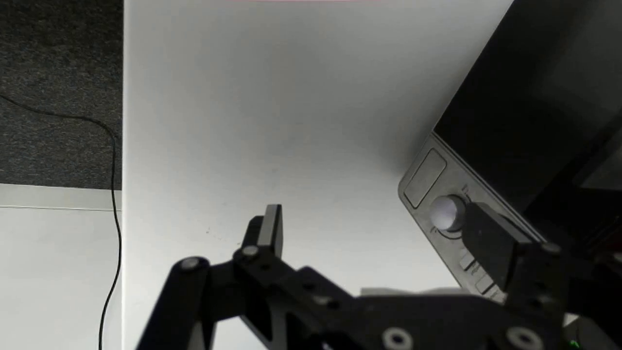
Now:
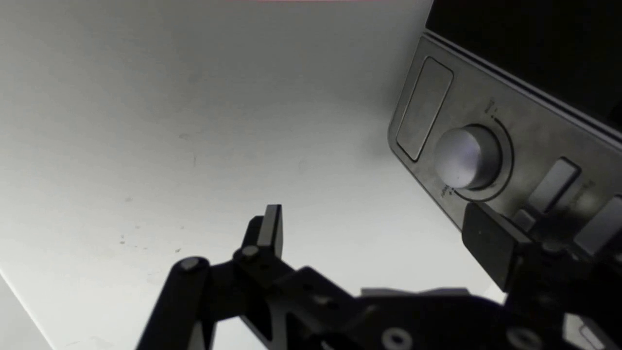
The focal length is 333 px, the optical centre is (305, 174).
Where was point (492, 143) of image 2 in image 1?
[463, 208]
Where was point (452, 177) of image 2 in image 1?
[439, 222]
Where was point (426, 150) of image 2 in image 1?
[424, 203]
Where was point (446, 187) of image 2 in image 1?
[433, 227]
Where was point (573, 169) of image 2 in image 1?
hidden
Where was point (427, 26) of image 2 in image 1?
[435, 130]
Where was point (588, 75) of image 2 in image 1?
[511, 186]
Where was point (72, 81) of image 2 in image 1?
[227, 132]
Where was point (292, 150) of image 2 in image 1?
[334, 188]
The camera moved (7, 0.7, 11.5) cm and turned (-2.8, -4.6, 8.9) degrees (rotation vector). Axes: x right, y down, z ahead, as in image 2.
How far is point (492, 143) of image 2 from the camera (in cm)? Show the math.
Same point in image 1: (463, 208)
Lens distortion: small
With the camera's turn undone = (463, 208) rotated by (2.8, 4.6, -8.9) degrees = (499, 165)
Parallax in y = 165 - 143 = 22 px
Pixels from centre = 165 - 174 = -9 px
Depth = (focal length · move down - pixels from centre · move ahead) / parallax = (333 · 0.7 - (-9) · 11.5) / 22 = (233.1 - (-103.5)) / 22 = 336.6 / 22 = 15.3 cm
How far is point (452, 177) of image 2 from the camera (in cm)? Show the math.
Same point in image 1: (439, 222)
Lens distortion: small
With the camera's turn undone = (439, 222) rotated by (2.8, 4.6, -8.9) degrees = (475, 183)
Parallax in x = 475 - 452 = 23 px
Pixels from centre = 475 - 305 = 170 px
Depth = (focal length · move right - pixels from centre · move ahead) / parallax = (333 · 7 - 170 · 11.5) / 23 = (2331 - 1955) / 23 = 376 / 23 = 16.3 cm
